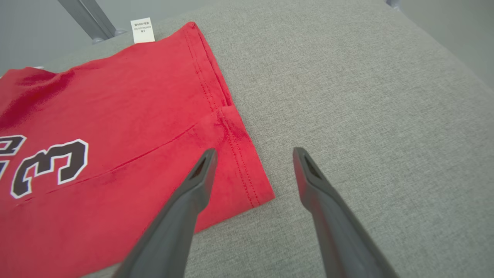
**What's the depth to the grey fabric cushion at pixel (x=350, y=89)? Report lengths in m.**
0.190

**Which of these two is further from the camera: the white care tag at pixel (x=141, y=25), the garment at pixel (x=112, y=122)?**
white care tag

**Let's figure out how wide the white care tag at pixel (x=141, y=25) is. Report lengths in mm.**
25

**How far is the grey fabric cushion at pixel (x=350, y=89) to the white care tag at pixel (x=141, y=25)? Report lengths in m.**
0.265

